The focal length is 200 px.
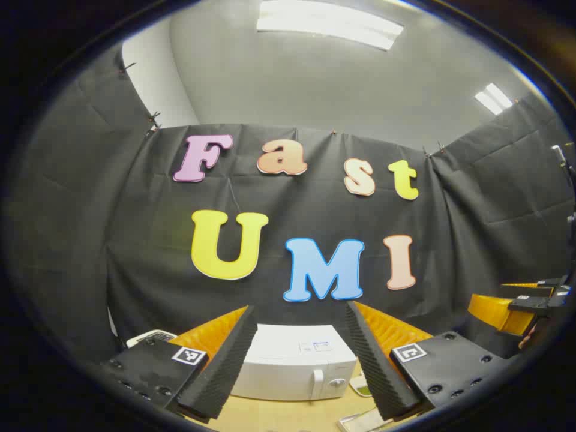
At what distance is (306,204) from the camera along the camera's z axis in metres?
0.892

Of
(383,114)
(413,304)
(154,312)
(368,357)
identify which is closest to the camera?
(368,357)

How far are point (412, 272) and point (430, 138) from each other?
2.369 metres

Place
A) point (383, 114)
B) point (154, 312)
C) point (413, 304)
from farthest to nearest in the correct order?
1. point (383, 114)
2. point (413, 304)
3. point (154, 312)

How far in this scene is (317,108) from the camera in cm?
201.9

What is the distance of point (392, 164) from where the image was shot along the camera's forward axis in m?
1.032

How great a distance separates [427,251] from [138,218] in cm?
153.5

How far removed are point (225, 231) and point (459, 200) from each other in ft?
4.259

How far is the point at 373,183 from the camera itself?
0.965 meters

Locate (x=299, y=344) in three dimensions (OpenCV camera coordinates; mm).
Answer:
(29, 432, 448)

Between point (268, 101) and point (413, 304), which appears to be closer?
point (413, 304)

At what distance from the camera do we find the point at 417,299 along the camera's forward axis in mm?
736

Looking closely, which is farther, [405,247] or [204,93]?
[204,93]

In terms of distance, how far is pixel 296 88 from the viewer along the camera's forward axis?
1769 millimetres

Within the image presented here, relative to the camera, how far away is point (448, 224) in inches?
32.78

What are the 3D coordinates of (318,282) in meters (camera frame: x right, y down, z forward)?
(0.129, 0.323, 0.762)

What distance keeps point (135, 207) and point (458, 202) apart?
180.9cm

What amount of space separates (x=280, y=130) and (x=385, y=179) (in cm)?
71.0

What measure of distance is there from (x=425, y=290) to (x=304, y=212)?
2.627 feet

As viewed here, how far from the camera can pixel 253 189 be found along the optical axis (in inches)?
35.73

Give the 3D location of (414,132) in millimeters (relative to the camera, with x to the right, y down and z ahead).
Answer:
(1696, -1296, 1951)

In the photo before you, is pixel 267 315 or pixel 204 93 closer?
pixel 267 315

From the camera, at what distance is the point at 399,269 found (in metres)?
0.797
